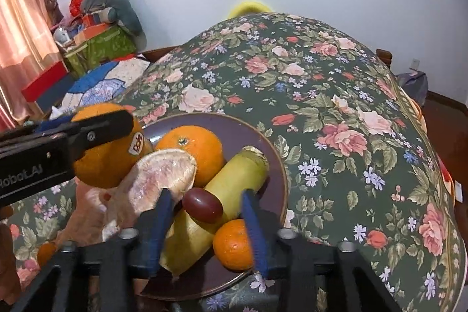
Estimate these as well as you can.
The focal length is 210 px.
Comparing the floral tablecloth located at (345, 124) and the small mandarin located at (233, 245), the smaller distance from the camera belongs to the small mandarin.
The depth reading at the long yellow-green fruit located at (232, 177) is 5.8in.
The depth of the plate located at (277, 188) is 6.1in.
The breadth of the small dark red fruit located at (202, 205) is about 1.0in.
